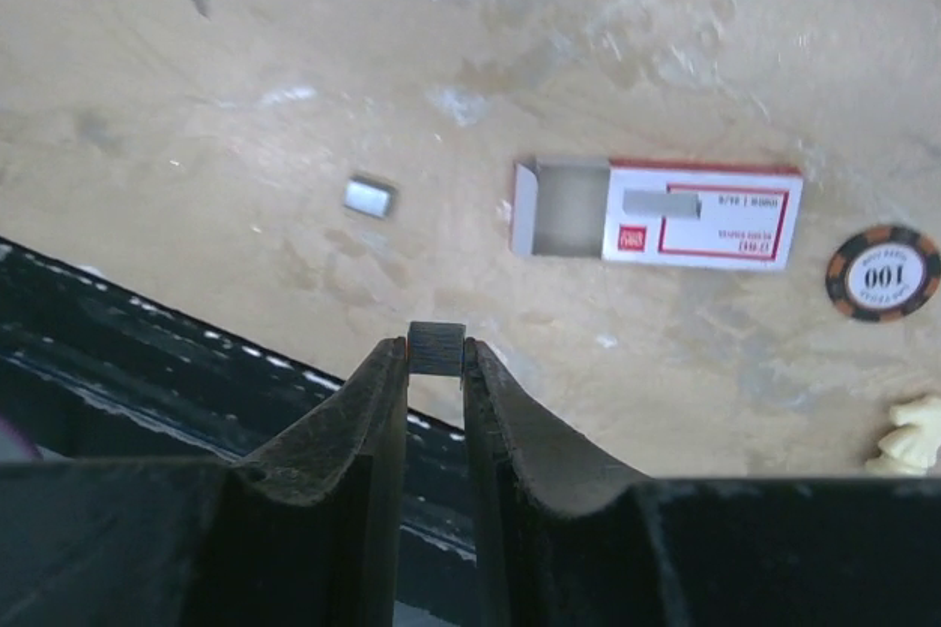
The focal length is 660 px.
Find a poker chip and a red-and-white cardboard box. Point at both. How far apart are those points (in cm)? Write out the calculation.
Poker chip: at (886, 265), depth ~ 24.8 cm
Red-and-white cardboard box: at (617, 209), depth ~ 24.6 cm
Difference across the image ~ 10.7 cm
Depth difference = 24.8 - 24.6 = 0.2 cm
Total distance = sqrt(difference across the image**2 + depth difference**2) = sqrt(10.7**2 + 0.2**2) = 10.7 cm
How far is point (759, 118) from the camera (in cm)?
23.9
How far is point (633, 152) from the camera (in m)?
0.25
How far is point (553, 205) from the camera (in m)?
0.26
